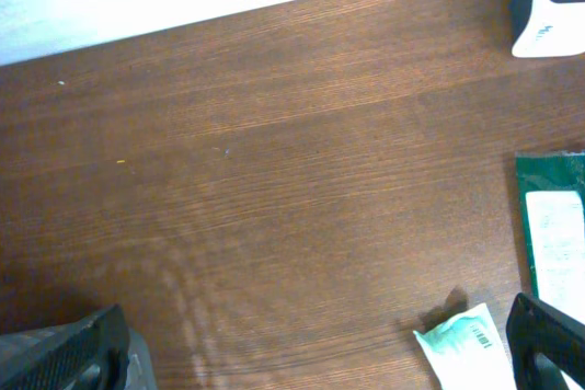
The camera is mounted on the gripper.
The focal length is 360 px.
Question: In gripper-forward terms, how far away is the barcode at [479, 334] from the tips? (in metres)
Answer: The approach depth from the fingertips to the barcode at [479, 334] is about 0.180 m.

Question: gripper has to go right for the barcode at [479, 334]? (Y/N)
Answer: Y

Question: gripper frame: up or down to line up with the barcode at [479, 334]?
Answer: For pointing at the barcode at [479, 334], the required vertical shift in the gripper's own frame is down.

